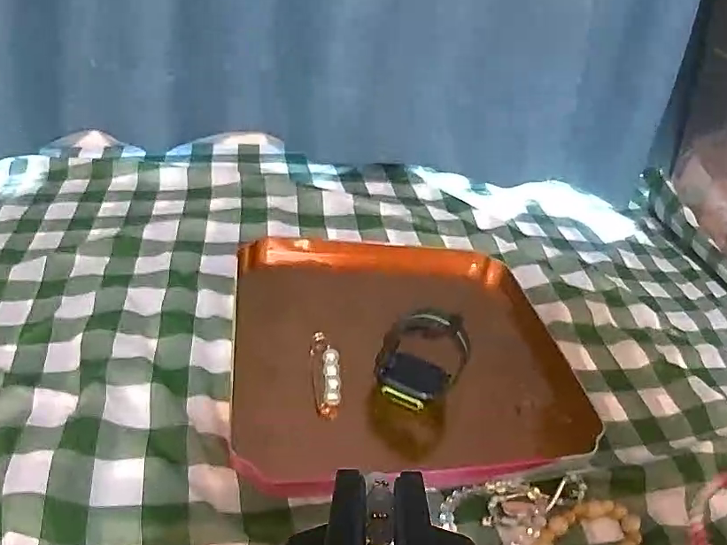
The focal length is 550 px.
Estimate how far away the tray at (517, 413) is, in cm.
42.4
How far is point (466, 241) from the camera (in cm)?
56.8
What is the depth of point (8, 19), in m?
0.417
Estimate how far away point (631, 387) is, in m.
0.435
